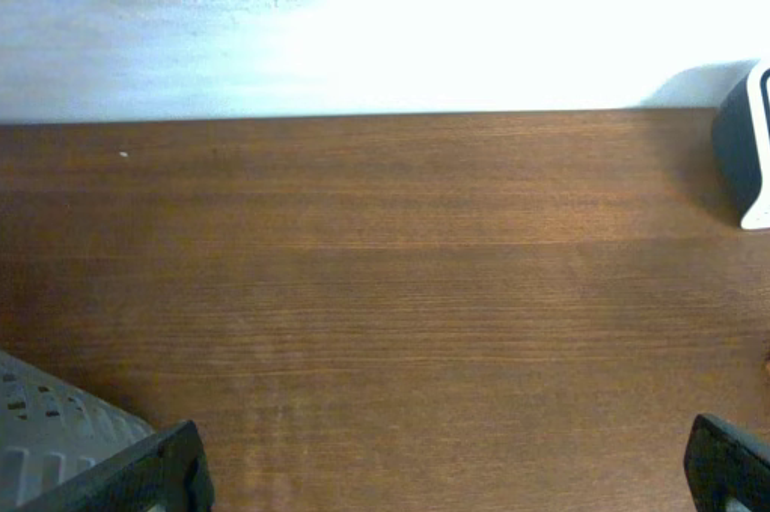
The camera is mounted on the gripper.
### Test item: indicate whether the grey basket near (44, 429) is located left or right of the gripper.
left

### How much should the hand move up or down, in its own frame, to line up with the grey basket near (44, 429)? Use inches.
down: 3.4 in

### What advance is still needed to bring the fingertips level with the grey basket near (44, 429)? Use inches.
approximately 3.6 in

